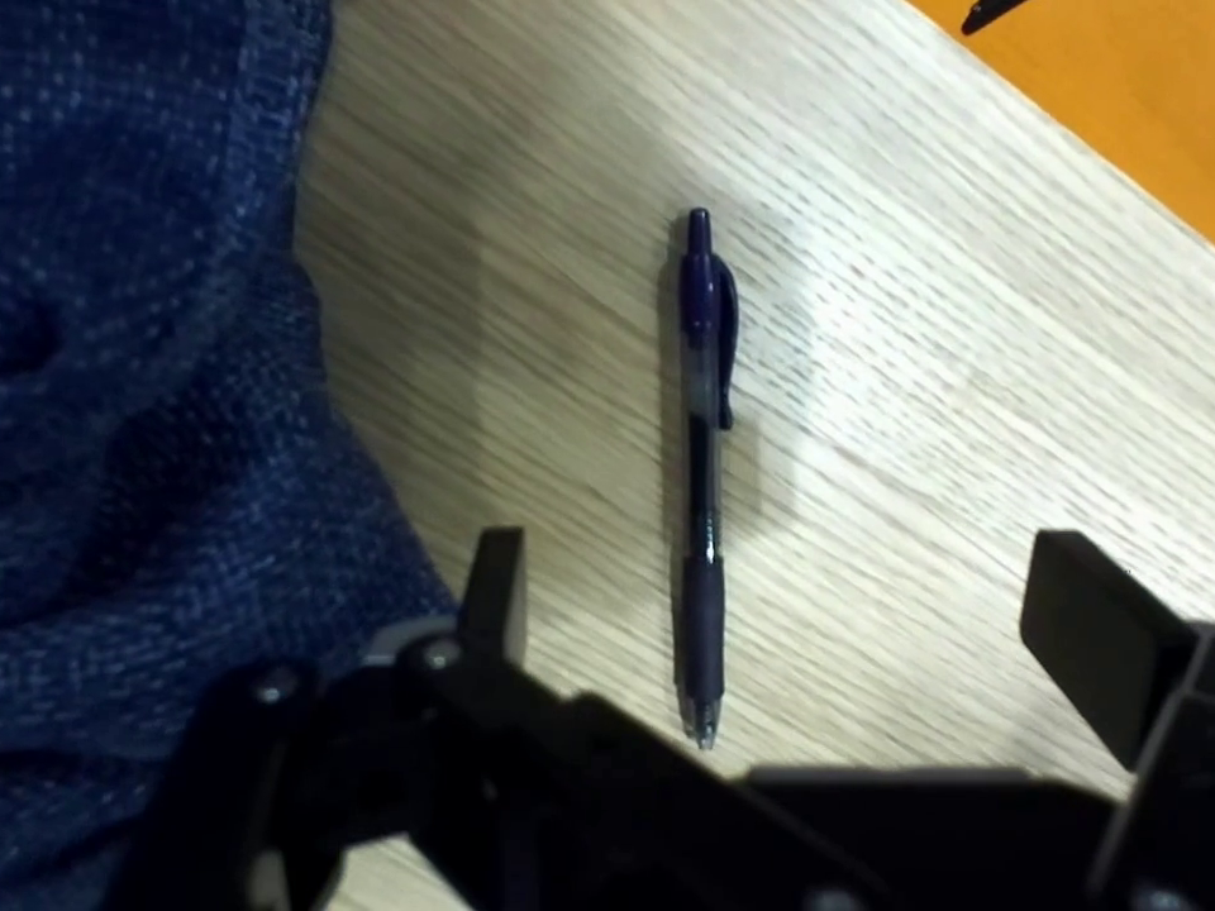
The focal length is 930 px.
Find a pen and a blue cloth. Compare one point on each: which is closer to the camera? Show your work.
Pen: pixel (703, 480), depth ≈ 24.3 cm
Blue cloth: pixel (33, 480), depth ≈ 15.3 cm
Compare the depths: 15.3 < 24.3
Answer: blue cloth
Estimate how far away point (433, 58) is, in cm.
22.0
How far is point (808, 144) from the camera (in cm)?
23.5
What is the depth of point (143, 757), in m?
0.17
